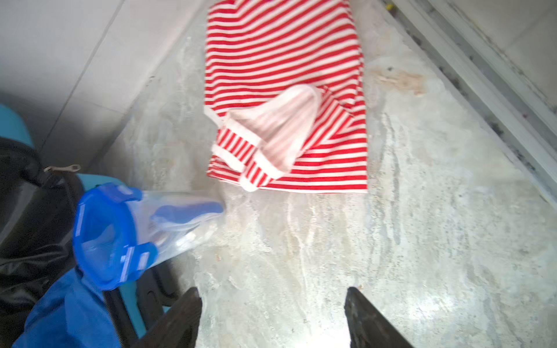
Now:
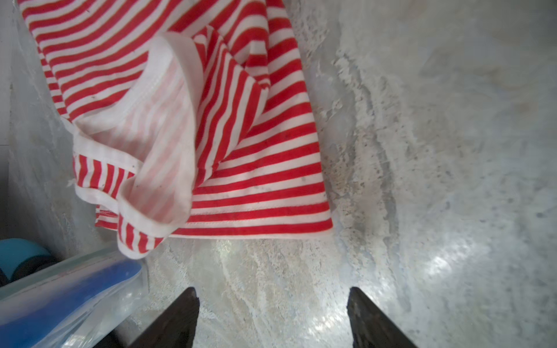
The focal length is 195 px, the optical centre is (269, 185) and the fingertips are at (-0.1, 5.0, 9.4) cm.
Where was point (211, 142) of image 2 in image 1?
[312, 137]
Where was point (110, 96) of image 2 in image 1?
[250, 102]
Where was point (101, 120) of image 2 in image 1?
[242, 113]
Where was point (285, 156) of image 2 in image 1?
[350, 151]
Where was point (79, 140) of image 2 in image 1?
[230, 120]
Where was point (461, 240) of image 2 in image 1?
[428, 205]
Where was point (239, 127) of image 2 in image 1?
[332, 132]
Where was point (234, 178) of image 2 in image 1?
[315, 159]
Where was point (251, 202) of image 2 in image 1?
[323, 172]
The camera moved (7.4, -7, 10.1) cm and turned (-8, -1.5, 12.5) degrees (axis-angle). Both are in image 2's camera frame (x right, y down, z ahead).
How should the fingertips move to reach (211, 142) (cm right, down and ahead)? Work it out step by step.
In image 1: (312, 137)
Lens distortion: small
Without the rotation = (312, 137) rotated by (8, 1.5, -12.5) degrees = (304, 97)
Parallax in x = 304 - 211 = 93 px
Pixels from centre = 304 - 269 = 35 px
Depth = (focal length * move right - pixels from centre * move ahead) / parallax = (195 * 7.4 - 35 * 10.1) / 93 = (1443 - 353.5) / 93 = 1089.5 / 93 = 11.7 cm
Right of the camera ≈ -3.5 cm
Down from the camera ≈ -2.4 cm
Offset = (right, down, depth) - fingertips = (-3.5, -2.4, 11.7) - (-0.1, 5.0, 9.4) = (-3.4, -7.4, 2.3) cm
Between the fingers? no
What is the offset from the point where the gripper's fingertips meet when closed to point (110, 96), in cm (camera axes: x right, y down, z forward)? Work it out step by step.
In image 1: (250, 102)
Lens distortion: small
Without the rotation = (250, 102) rotated by (8, 1.5, -12.5) degrees = (232, 74)
Parallax in x = 232 - 110 = 122 px
Pixels from centre = 232 - 269 = -37 px
Depth = (focal length * move right - pixels from centre * move ahead) / parallax = (195 * 7.4 - (-37) * 10.1) / 122 = (1443 - (-373.7)) / 122 = 1816.7 / 122 = 14.9 cm
Right of the camera ≈ -12.1 cm
Down from the camera ≈ -6.4 cm
Offset = (right, down, depth) - fingertips = (-12.1, -6.4, 14.9) - (-0.1, 5.0, 9.4) = (-12.0, -11.4, 5.5) cm
Between the fingers? no
